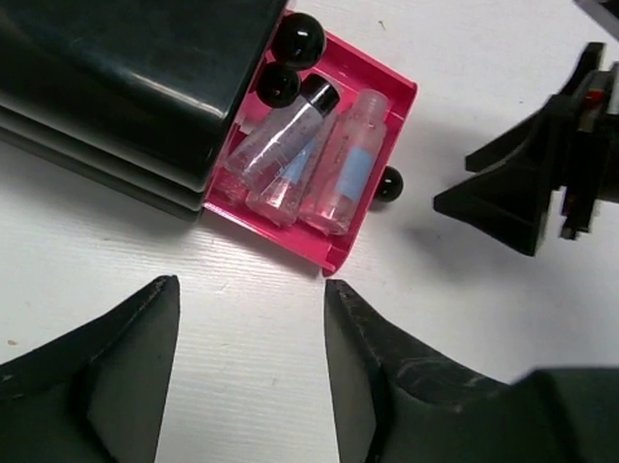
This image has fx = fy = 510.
(1) Of the black box at x=97, y=34 and point x=389, y=113, is the latter farther from the camera? Write 1 for yes and 0 for no.
Solution: 1
(2) I'd like to know how much farther point x=593, y=309 is than point x=170, y=439 from where the camera is. (in mm) A rough figure will do.
Solution: Looks like 107 millimeters.
(3) Farther one, point x=108, y=226 or point x=409, y=23?
Solution: Point x=409, y=23 sits farther back.
(4) how far is it the black box at x=97, y=34 to point x=170, y=439
(in mm) A rough figure will do.
Solution: Estimated: 288 millimeters.
